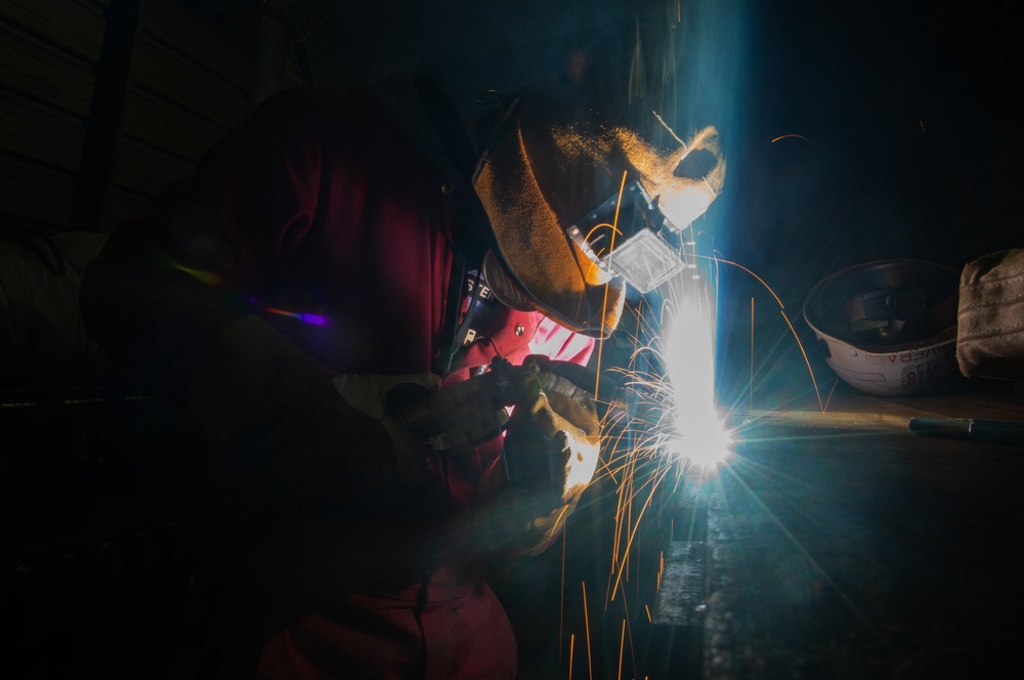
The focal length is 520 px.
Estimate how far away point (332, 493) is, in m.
0.48
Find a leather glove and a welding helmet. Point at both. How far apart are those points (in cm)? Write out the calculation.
Leather glove: pixel (542, 460), depth ≈ 59.2 cm
Welding helmet: pixel (590, 205), depth ≈ 66.5 cm
Gap in the image plane ≈ 31.5 cm
Depth gap = 66.5 − 59.2 = 7.3 cm
Straight-line distance = √(gap in the image plane² + depth gap²) = √(31.5² + 7.3²) = 32.3 cm
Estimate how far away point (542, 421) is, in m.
0.58
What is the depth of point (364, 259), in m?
0.63
